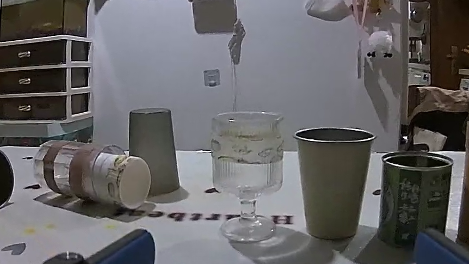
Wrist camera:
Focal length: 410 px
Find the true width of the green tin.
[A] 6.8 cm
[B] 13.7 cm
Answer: [A] 6.8 cm
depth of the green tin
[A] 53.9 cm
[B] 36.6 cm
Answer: [B] 36.6 cm
